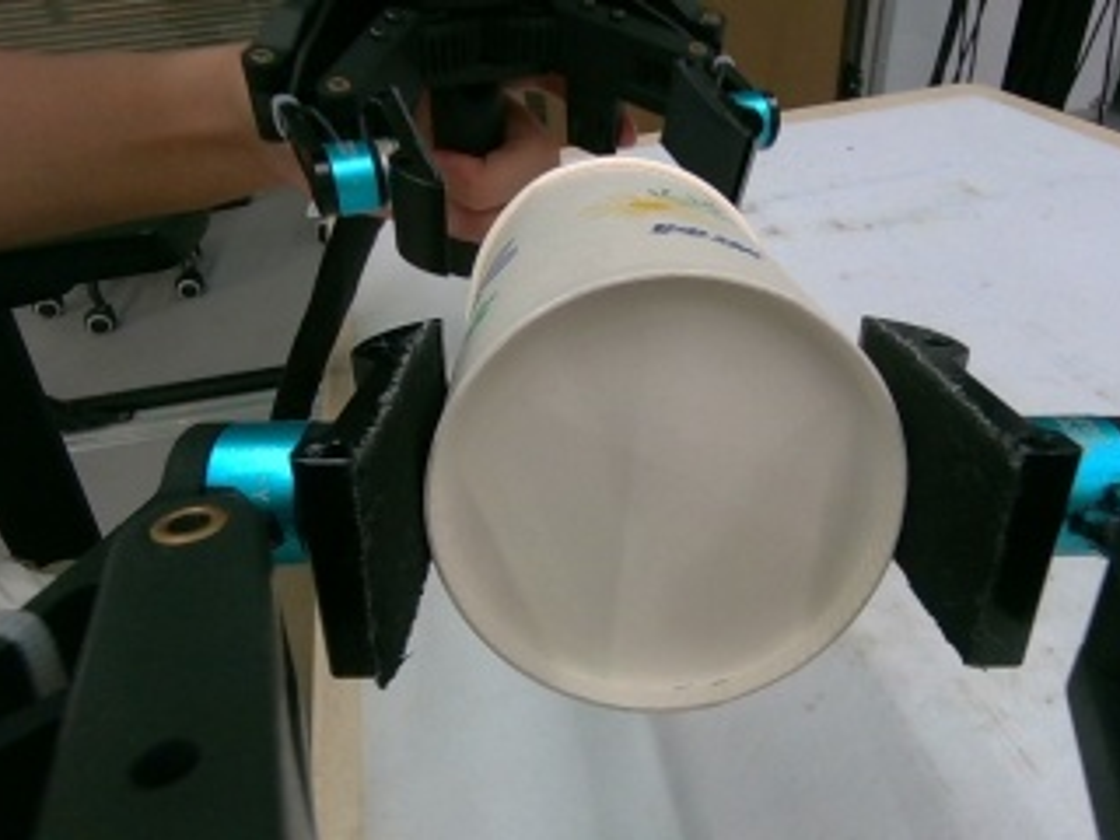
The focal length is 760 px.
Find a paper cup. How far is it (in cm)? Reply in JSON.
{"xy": [666, 477], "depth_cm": 8.4}
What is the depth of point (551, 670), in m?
0.090
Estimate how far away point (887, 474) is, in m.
0.084
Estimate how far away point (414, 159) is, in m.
0.163
